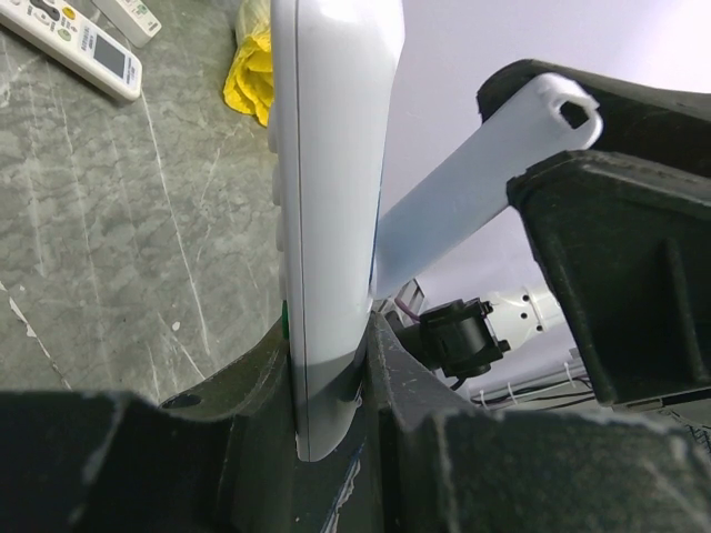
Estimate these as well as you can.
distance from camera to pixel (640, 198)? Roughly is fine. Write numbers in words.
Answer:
Nine centimetres
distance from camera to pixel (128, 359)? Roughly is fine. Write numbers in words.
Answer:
Twenty-six centimetres
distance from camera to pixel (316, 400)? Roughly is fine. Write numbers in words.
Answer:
Eleven centimetres
